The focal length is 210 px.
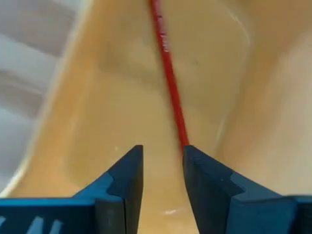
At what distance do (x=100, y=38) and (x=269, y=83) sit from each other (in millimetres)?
137

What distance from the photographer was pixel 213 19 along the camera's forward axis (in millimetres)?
178

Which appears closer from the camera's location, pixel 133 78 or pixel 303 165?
pixel 303 165

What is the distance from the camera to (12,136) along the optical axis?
13.8 centimetres

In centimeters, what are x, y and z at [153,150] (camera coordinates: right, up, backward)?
(-0.2, -2.8, -17.1)

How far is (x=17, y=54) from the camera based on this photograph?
0.14 m

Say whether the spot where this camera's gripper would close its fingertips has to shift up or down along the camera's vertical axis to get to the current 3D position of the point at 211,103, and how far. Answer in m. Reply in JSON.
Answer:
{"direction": "up", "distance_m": 0.031}

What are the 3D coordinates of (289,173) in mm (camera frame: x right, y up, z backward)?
(85, -36, -138)

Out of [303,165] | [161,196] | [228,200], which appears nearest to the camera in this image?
[228,200]

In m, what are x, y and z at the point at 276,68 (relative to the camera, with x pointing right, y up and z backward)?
(0.096, 0.039, -0.172)

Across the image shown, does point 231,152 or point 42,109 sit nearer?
point 42,109

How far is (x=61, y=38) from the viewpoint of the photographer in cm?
14.5

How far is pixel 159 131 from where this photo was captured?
0.17 m

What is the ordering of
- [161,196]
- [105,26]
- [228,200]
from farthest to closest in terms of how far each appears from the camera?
[161,196] > [105,26] > [228,200]

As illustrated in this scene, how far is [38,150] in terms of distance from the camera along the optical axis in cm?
14.4

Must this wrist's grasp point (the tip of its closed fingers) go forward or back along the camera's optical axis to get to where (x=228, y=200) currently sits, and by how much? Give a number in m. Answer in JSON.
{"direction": "back", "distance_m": 0.049}

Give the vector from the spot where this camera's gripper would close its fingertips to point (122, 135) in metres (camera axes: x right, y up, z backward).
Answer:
(-0.031, 0.005, -0.052)

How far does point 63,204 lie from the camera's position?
0.112 ft

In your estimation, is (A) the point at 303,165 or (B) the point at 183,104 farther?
(B) the point at 183,104

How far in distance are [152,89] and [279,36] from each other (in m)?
0.11

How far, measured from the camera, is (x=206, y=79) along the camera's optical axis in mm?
180

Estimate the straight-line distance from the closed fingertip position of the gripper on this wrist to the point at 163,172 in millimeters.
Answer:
70

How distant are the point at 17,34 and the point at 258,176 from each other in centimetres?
19.6

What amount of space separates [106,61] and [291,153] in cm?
14.1

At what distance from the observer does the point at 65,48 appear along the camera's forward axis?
0.15 meters

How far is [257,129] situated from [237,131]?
0.054ft

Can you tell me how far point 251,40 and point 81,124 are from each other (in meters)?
0.16
